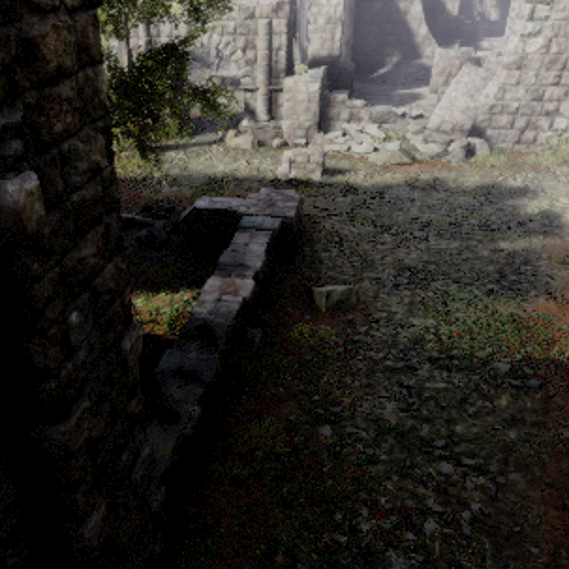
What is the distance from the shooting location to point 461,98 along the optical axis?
22725mm

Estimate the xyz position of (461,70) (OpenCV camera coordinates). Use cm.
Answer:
(640, -802, 2442)

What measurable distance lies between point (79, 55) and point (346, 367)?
7.87 meters

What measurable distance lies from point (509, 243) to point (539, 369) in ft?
17.3

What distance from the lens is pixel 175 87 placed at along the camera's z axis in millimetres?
10494

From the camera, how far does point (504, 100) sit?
847 inches

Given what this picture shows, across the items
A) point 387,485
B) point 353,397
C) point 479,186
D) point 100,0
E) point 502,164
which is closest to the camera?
point 100,0

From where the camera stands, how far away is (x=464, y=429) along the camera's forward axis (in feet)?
30.5

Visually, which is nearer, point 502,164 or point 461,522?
point 461,522

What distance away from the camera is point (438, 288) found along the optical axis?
519 inches

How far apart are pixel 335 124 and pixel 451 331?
1327 centimetres

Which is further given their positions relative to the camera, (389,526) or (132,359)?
(389,526)

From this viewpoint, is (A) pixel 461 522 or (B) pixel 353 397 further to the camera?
(B) pixel 353 397

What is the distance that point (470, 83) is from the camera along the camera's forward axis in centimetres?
2372

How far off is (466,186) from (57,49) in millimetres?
16910

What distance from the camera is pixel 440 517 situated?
779cm

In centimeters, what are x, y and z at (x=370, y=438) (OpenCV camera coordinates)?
(119, 225, 900)

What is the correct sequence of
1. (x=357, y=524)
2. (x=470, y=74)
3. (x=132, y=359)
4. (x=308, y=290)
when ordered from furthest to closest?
(x=470, y=74) > (x=308, y=290) > (x=357, y=524) > (x=132, y=359)

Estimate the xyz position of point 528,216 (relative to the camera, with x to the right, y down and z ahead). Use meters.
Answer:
(6.07, -1.69, 16.76)

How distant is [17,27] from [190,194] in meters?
15.8

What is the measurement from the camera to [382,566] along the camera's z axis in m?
7.08

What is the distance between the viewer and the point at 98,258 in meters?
4.03

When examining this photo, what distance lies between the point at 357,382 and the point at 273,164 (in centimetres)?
1247
